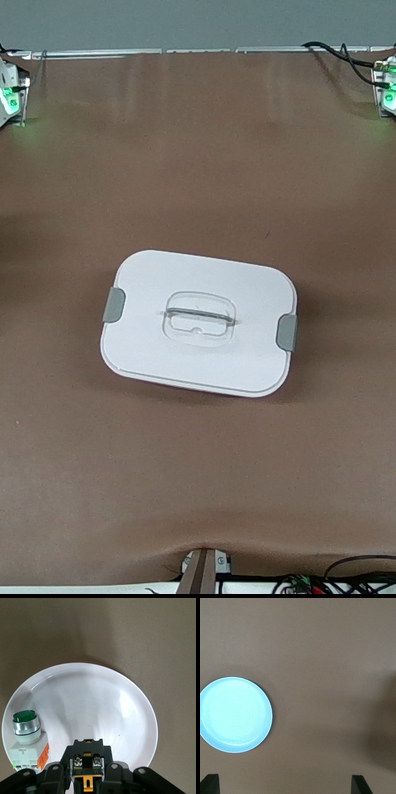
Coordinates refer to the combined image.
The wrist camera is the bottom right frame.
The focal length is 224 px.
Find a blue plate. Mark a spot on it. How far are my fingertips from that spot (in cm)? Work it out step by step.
Where the fingertips would meet: at (285, 787), depth ≈ 16.4 cm
Blue plate: at (232, 714), depth ≈ 54.9 cm
Ahead = object depth - fingertip depth = 54.9 - 16.4 = 38.5 cm
Right of the fingertips ≈ -15.3 cm
Down from the fingertips ≈ -3.4 cm
Distance = sqrt(ahead^2 + right^2 + down^2) = sqrt(38.5^2 + (-15.3)^2 + (-3.4)^2) = 41.6 cm
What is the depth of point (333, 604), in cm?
52.4
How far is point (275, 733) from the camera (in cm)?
56.5
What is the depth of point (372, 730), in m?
0.576
